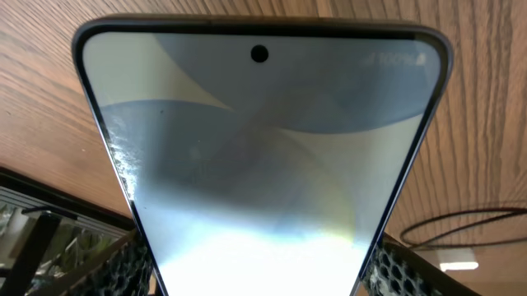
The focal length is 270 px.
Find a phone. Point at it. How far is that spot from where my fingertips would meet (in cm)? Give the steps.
Where the fingertips would meet: at (261, 243), depth ~ 9.5 cm
Phone: at (262, 114), depth ~ 6.3 cm
Ahead = object depth - fingertip depth = 6.3 - 9.5 = -3.2 cm
Right of the fingertips ~ 0.0 cm
Down from the fingertips ~ -4.2 cm
Straight-line distance = sqrt(ahead**2 + right**2 + down**2) = sqrt((-3.2)**2 + 0.0**2 + (-4.2)**2) = 5.3 cm
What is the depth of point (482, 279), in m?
0.687
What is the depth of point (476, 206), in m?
0.311
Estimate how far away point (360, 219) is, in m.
0.078
